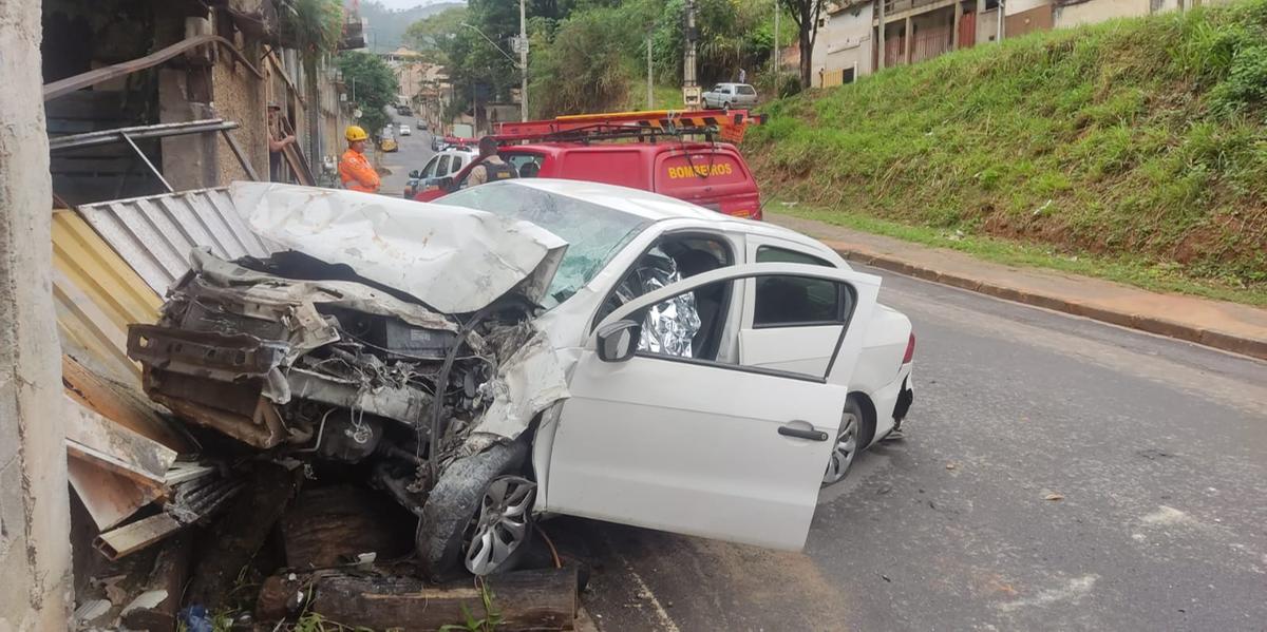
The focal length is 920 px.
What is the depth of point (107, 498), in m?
3.365
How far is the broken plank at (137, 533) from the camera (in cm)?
338.9
